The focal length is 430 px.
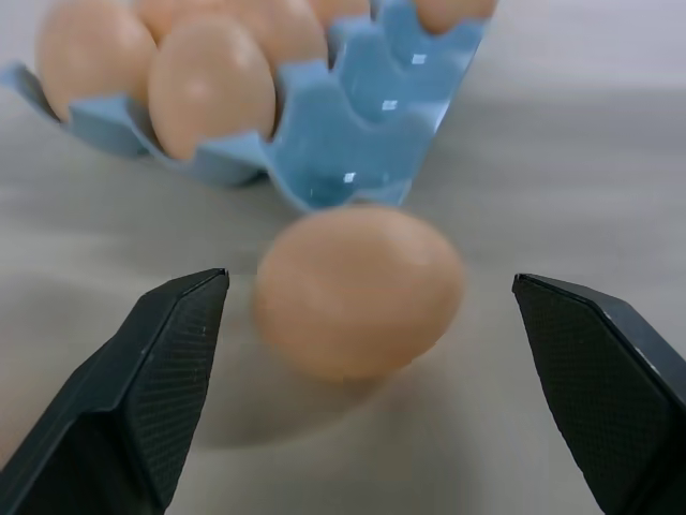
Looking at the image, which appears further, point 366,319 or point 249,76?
point 249,76

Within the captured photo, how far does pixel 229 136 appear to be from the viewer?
0.13m

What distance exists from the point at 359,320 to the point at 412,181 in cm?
7.7

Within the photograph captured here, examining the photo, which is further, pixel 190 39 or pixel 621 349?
pixel 190 39

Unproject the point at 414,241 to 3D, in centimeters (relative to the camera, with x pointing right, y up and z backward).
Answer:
(1.7, 0.4, -9.7)

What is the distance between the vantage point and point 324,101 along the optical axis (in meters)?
0.14

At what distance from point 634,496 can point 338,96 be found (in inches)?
5.18

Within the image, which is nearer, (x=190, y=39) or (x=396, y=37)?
(x=190, y=39)

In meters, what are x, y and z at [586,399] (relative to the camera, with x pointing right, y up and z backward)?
(0.042, -0.024, -0.072)

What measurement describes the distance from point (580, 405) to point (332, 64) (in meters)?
0.15

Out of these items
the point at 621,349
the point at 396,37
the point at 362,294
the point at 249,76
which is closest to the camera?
the point at 621,349

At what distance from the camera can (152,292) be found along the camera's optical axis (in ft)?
0.26

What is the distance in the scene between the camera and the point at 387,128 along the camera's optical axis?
0.15m

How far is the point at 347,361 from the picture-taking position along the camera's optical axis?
97 mm

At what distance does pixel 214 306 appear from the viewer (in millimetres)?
90

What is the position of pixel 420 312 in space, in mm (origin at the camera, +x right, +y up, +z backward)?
(18, -12, -94)

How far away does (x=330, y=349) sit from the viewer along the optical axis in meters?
0.09

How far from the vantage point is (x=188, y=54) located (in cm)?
13.1

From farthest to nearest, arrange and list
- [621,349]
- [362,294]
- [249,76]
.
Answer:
1. [249,76]
2. [362,294]
3. [621,349]

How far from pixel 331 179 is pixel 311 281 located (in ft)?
0.20

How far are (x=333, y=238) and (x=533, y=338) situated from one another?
4.9cm

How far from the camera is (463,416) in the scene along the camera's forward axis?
9.8 centimetres

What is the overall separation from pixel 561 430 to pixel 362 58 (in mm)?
151
